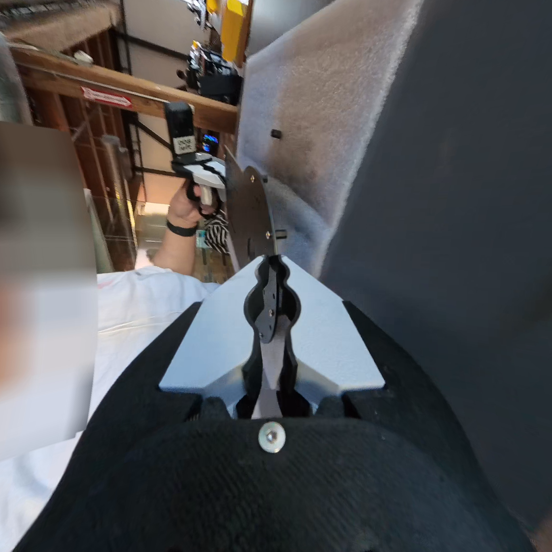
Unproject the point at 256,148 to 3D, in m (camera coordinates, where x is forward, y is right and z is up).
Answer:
(0.279, -0.023, 0.154)

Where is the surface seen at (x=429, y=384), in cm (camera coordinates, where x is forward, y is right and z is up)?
(6.4, 4.3, -3.0)

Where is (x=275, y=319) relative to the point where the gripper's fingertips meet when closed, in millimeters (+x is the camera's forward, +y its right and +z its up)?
(11, 1, -44)

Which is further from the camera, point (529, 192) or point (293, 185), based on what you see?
point (293, 185)

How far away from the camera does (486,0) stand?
7.0 centimetres

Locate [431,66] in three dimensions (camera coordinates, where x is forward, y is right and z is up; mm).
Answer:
(86, 58, 78)

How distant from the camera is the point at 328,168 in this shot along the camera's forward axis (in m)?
0.141

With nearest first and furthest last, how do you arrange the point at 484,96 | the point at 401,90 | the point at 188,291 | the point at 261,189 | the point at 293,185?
1. the point at 484,96
2. the point at 401,90
3. the point at 261,189
4. the point at 293,185
5. the point at 188,291

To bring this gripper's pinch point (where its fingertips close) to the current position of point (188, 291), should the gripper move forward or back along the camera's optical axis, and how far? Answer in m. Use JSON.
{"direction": "forward", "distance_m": 0.220}

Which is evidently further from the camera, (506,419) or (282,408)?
(282,408)

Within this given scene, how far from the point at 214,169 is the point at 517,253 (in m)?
0.417

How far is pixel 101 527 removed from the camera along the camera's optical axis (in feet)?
0.128

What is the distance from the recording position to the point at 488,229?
2.75 inches

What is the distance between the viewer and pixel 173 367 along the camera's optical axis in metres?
0.069

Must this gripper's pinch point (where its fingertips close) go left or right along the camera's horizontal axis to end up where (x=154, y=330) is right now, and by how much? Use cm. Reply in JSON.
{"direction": "left", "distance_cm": 15.8}

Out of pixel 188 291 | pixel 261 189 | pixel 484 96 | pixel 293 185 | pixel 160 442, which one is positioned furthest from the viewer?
pixel 188 291

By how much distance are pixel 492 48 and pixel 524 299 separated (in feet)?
0.245

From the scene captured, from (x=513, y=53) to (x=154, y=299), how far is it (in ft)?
1.263

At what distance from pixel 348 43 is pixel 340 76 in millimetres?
14

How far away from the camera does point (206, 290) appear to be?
39.6 centimetres

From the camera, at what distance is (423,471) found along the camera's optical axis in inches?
1.78

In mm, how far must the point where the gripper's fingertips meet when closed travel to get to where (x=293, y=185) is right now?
71

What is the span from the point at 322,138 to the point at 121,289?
35.2cm

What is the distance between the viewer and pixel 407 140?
0.312ft

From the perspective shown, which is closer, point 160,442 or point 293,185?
point 160,442

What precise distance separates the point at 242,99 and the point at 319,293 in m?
0.374

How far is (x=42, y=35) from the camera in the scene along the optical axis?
2897 millimetres
